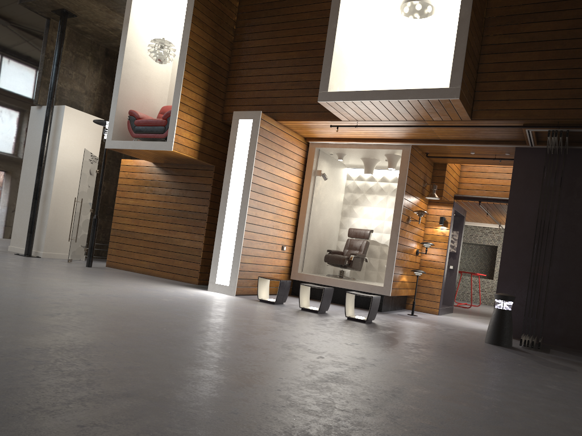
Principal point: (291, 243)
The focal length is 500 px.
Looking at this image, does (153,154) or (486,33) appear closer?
(486,33)

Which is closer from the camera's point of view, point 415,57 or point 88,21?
point 415,57

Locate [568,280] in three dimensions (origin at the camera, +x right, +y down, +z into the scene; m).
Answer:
(4.21, 0.57, 7.66)

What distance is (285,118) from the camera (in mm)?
8643

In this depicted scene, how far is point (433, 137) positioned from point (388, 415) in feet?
21.0

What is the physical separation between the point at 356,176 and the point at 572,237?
4680 millimetres

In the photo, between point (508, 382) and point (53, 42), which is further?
point (53, 42)

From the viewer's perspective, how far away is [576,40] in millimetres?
6605

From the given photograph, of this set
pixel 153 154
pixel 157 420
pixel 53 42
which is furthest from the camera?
pixel 53 42

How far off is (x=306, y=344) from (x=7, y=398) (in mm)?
2863

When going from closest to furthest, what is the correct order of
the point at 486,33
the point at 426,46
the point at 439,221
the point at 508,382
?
1. the point at 508,382
2. the point at 486,33
3. the point at 426,46
4. the point at 439,221

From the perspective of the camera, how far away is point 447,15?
824 centimetres

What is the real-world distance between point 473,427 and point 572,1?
6.29 metres

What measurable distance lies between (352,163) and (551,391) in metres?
7.29

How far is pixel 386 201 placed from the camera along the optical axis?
35.2 feet

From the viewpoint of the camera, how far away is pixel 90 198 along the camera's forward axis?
36.1ft

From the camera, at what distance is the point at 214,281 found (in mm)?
8473

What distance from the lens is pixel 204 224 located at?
9.29 meters

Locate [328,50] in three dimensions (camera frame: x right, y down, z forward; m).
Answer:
(0.55, -2.80, 7.29)

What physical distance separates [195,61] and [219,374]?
21.9 feet

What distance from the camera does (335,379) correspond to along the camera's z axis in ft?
11.7

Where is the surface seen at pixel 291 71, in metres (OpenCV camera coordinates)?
(0.00, -2.96, 8.67)

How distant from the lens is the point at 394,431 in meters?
2.61
